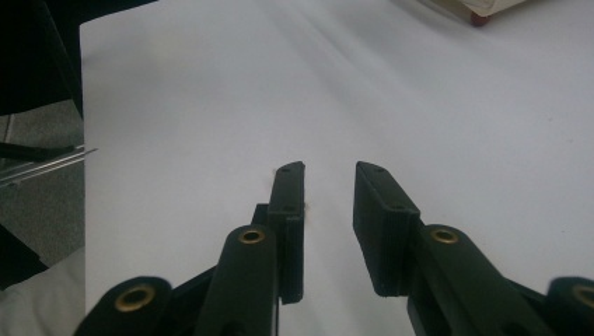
The surface at (271, 182) is farther from the camera than the surface at (486, 242) by 34mm.
From the camera's viewpoint, the farther of the surface at (201, 224) and the surface at (304, 318) is the surface at (201, 224).
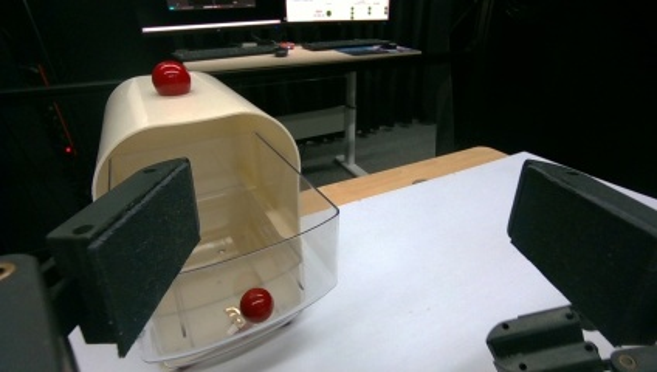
From the camera's viewpoint, the farther of the surface at (34, 27) and the surface at (2, 233) is the surface at (34, 27).
